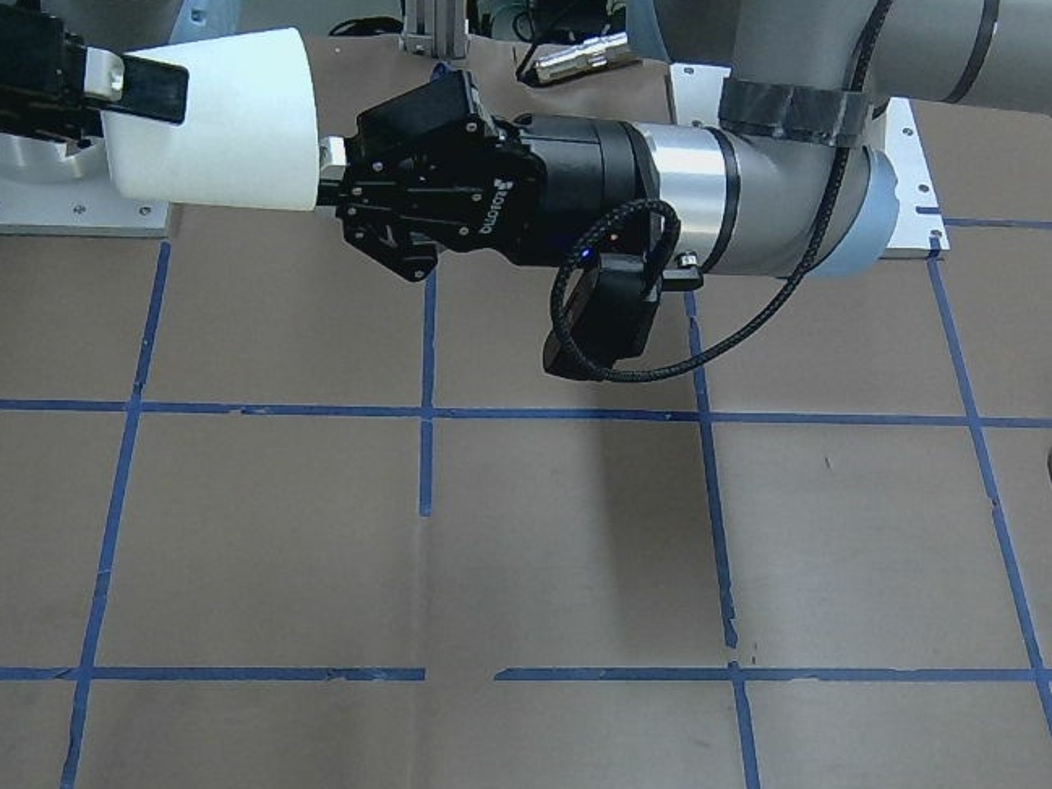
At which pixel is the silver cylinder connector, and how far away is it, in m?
(598, 52), 1.180 m
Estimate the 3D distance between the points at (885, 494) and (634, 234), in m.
0.469
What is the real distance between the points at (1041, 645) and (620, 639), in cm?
33.4
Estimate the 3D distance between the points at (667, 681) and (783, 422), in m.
0.271
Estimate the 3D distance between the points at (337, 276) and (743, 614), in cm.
47.6
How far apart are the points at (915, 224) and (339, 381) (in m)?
0.570
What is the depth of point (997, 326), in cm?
104.1
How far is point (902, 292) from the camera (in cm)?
106.0
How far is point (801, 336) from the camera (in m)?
1.033
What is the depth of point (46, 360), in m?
0.982
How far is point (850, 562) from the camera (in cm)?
91.3
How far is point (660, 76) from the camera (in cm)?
118.7
